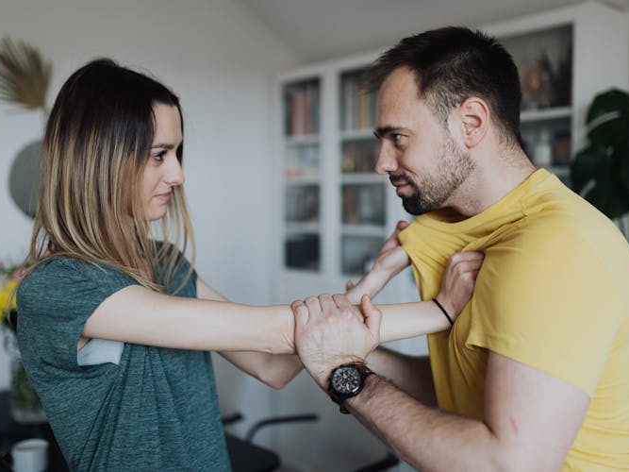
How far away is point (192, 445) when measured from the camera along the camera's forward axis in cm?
130

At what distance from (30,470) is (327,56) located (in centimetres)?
297

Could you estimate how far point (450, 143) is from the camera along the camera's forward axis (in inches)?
50.5

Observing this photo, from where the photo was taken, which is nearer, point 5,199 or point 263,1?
point 5,199

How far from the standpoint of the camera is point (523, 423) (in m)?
0.93

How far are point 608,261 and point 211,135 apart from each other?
9.71 ft

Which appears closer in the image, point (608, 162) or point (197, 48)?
point (608, 162)

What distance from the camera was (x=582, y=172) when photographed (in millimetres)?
2394

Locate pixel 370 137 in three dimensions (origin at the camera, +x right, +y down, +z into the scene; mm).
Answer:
(321, -568, 3473)

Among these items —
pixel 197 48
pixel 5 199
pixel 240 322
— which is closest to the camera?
pixel 240 322

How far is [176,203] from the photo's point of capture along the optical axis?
146cm

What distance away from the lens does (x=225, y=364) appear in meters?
3.80

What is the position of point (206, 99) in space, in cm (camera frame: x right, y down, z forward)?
(-65, -82, 364)

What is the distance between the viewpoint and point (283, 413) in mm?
3977

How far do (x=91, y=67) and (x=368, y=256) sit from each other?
2.47 metres

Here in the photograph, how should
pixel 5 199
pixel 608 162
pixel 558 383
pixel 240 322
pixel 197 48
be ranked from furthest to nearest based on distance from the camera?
pixel 197 48 > pixel 5 199 > pixel 608 162 > pixel 240 322 > pixel 558 383

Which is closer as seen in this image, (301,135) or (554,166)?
(554,166)

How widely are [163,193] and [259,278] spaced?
269cm

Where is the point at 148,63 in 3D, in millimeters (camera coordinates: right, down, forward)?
(-919, -953, 3342)

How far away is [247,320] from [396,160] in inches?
19.3

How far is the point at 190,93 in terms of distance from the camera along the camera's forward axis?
140 inches

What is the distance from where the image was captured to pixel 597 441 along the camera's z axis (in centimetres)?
106

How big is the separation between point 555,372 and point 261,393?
3277 millimetres
